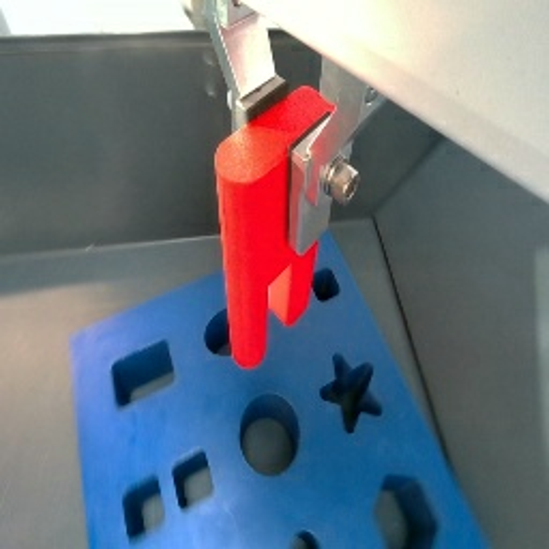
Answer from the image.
Could you figure out which of point [307, 125] and point [16, 204] is farther away? -> point [16, 204]
What's the depth to point [273, 46], in millimetres? Digits only. -> 280
For this image, determine the depth of point [266, 434]. Give it in millimetres. Digits only. -> 280
